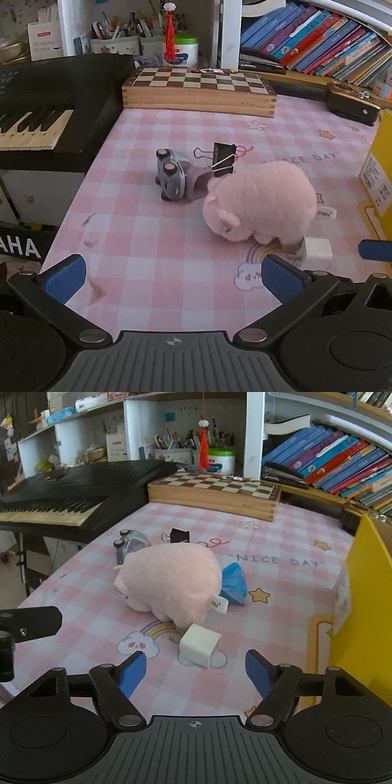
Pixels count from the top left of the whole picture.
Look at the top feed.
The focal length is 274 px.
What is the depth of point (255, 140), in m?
0.41
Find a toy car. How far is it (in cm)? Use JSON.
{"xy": [173, 178], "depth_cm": 28.5}
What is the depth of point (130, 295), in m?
0.22
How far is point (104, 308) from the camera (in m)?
0.21
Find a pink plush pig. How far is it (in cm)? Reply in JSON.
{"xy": [260, 200], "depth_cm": 22.6}
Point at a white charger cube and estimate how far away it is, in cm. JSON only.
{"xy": [317, 254], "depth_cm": 21.9}
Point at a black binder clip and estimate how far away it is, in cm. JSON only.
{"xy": [222, 159], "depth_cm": 32.5}
